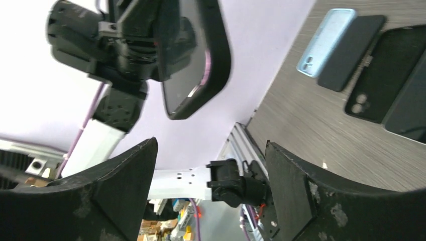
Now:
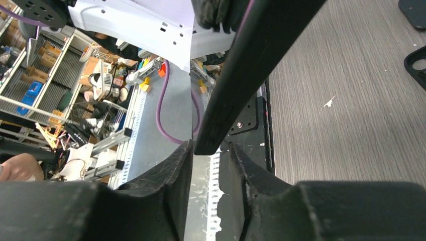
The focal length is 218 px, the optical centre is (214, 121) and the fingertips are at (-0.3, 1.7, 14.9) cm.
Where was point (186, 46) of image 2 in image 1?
[200, 181]
